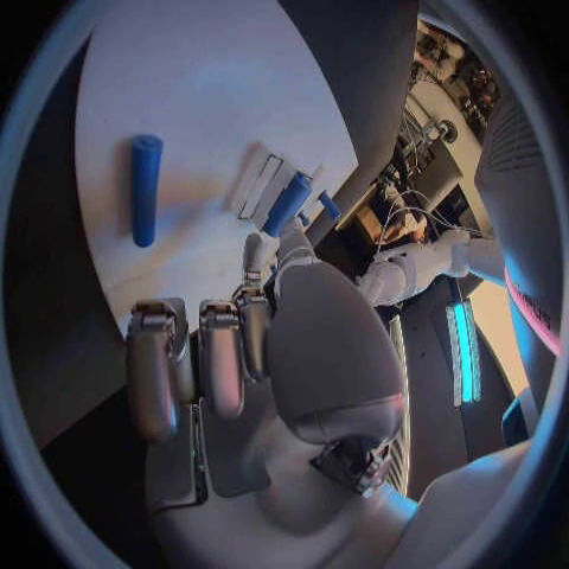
**Question:** If you stretched a string from the spot at (202, 172) straight to the spot at (293, 121), how long would it be in millimeters? Leave out the unit.
**Answer:** 79

**Question:** If you stretched a string from the spot at (202, 238) straight to the spot at (274, 242), how long would it be in millimeters? Leave out the unit.
**Answer:** 152

**Question:** If you stretched a string from the spot at (139, 264) straight to the spot at (170, 155), how long would it be in millimeters? Leave out the unit.
**Answer:** 72

**Question:** What's the camera depth reading for the spot at (170, 155) in millimeters? Leave out the unit.
**Answer:** 64

**Question:** Please tell me the depth of the spot at (219, 205) as seen from the camera. (in millimeters) Leave out the unit.
**Answer:** 122

